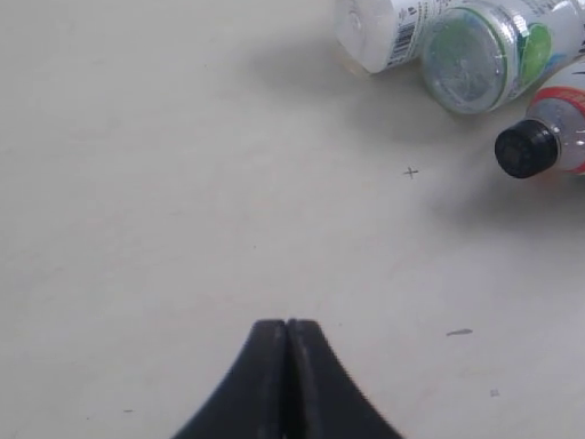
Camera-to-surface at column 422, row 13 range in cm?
About 36.1cm from the camera.
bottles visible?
Yes.
